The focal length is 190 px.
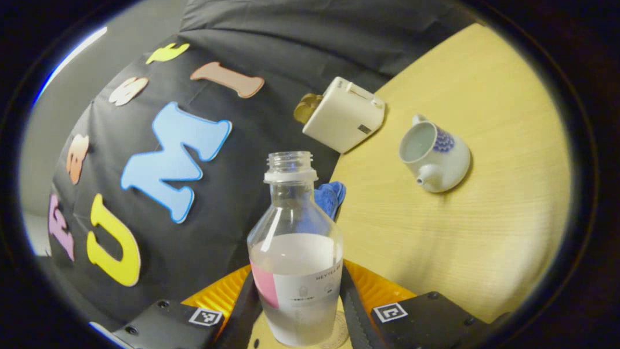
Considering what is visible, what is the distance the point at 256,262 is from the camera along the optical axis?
9.7 centimetres

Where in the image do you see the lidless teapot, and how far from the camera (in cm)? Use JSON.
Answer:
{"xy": [434, 155], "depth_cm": 16.3}

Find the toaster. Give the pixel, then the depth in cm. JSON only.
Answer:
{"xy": [342, 121], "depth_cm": 46.3}

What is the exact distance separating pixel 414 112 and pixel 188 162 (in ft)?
2.121

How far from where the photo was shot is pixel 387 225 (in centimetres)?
27.3

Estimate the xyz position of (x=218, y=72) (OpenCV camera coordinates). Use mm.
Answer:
(-368, -496, 596)

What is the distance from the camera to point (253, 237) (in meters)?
0.105

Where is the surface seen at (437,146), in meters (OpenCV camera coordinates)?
(0.134, -0.035, 0.159)

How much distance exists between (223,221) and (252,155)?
0.251 m

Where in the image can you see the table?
(471, 238)

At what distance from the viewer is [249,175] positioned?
55.1 cm

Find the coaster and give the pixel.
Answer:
[336,333]

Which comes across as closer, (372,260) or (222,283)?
(222,283)

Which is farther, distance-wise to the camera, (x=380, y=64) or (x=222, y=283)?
(x=380, y=64)

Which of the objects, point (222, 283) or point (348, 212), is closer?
point (222, 283)

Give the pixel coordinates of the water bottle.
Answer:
(295, 273)

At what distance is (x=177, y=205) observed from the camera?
0.461m

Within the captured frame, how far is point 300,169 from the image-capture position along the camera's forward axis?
110mm

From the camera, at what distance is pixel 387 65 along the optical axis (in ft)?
1.796

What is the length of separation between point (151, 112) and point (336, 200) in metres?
0.766

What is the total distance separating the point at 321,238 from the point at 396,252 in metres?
0.187

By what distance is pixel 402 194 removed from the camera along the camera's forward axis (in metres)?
0.281
